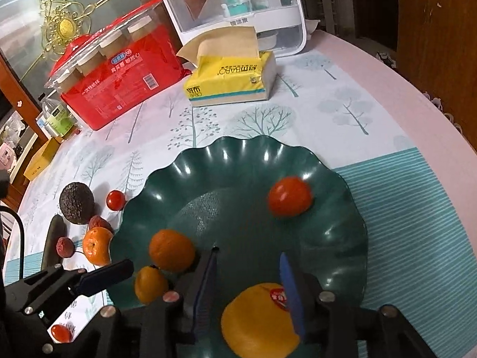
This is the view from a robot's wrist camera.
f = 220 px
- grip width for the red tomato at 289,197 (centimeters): 3.7
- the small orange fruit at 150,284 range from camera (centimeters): 15.8
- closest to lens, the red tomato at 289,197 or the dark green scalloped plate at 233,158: red tomato
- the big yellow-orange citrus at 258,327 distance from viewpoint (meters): 0.107
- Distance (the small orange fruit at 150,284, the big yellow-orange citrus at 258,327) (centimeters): 10.2
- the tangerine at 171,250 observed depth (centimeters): 16.6
